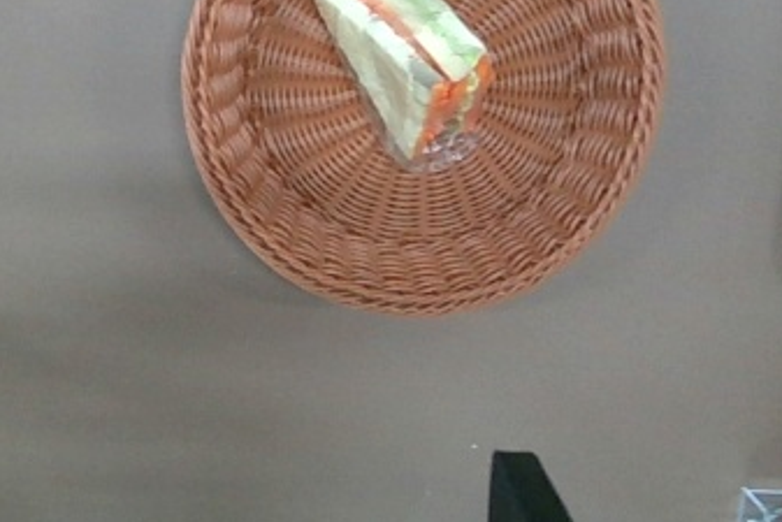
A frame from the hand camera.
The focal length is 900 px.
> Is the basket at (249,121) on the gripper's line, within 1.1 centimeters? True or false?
False.
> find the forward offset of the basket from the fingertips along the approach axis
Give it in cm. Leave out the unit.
43.5
